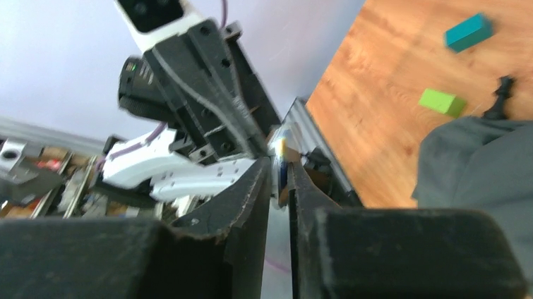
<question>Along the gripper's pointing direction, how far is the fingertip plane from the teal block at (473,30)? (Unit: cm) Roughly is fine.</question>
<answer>25</answer>
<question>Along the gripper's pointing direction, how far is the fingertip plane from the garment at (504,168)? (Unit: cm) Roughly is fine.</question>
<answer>7</answer>
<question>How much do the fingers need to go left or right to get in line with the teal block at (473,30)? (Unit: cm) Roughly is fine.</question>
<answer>23 right</answer>
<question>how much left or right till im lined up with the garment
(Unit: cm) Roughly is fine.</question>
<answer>21 right</answer>
